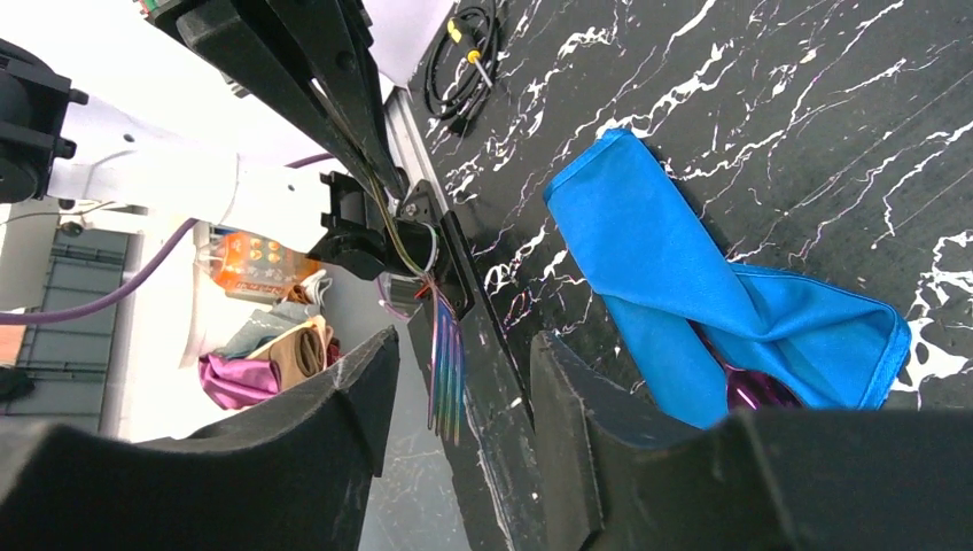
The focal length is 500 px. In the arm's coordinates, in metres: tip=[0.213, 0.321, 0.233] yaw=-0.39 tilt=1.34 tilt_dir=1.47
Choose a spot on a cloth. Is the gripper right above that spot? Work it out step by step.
Cloth: pixel (792, 327)
Spot straight below the gripper: (743, 383)
Gap right in the picture ≈ 0.028 m
Gap up in the picture ≈ 0.026 m
Picture right, in the arm's axes = (cos(yaw), sin(yaw)) = (cos(-0.39), sin(-0.39)) = (0.925, -0.380)
Picture up, in the arm's axes = (-sin(yaw), cos(yaw)) = (0.380, 0.925)
Move = gap right · picture right + gap up · picture up = 0.028 · (0.925, -0.380) + 0.026 · (0.380, 0.925) = (0.036, 0.013) m
Target = tip + move = (0.213, 0.321) + (0.036, 0.013) = (0.249, 0.334) m
Length of the move = √(0.036² + 0.013²) = 0.038 m
Lined up (within 0.02 m)? 0.038 ≥ 0.02, so no
